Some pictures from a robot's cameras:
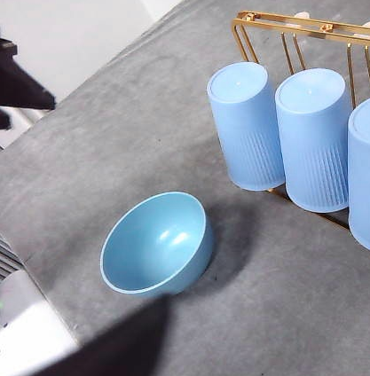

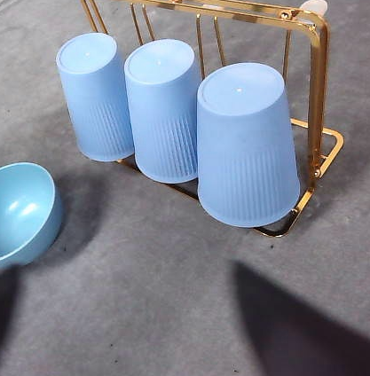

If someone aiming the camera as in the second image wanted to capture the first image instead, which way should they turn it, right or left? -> left
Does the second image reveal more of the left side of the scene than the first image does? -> no
